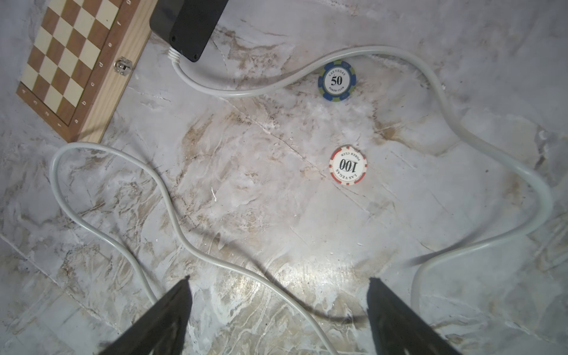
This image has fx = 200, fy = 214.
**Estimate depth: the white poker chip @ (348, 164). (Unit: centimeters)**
about 21.8 cm

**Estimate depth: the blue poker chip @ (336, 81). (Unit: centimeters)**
about 21.5 cm

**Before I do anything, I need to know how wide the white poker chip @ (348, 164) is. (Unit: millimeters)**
about 41 mm

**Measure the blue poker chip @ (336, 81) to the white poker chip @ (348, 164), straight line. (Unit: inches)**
about 3.3 in

